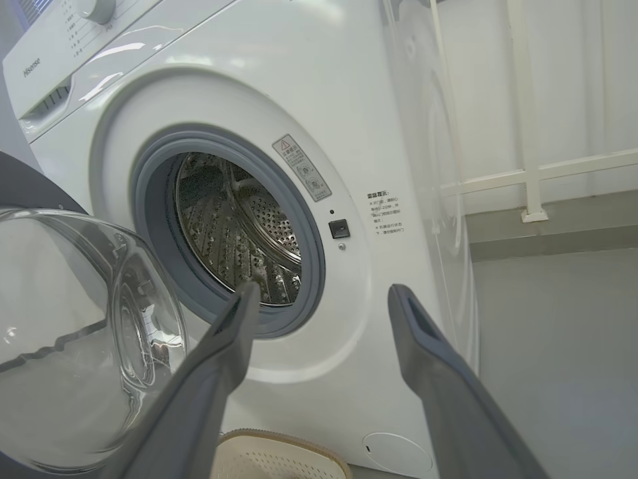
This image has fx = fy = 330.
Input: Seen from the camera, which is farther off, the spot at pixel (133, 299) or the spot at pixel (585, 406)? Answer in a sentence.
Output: From the camera's viewpoint, the farther of the spot at pixel (133, 299) and the spot at pixel (585, 406) is the spot at pixel (585, 406).
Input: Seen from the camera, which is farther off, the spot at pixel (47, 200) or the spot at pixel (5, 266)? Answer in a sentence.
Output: From the camera's viewpoint, the farther of the spot at pixel (47, 200) and the spot at pixel (5, 266) is the spot at pixel (47, 200).
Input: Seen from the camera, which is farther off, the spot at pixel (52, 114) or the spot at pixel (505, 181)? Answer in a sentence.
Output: From the camera's viewpoint, the farther of the spot at pixel (52, 114) and the spot at pixel (505, 181) is the spot at pixel (505, 181).
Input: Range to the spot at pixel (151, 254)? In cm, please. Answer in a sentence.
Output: The depth of the spot at pixel (151, 254) is 39.7 centimetres.
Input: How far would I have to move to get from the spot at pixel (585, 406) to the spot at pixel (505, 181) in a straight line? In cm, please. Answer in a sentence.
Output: Measured point to point, the spot at pixel (585, 406) and the spot at pixel (505, 181) are 65.4 centimetres apart.
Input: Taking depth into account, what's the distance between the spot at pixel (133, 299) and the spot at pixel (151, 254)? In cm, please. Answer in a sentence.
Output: The 3D distance between the spot at pixel (133, 299) and the spot at pixel (151, 254) comes to 6.3 centimetres.
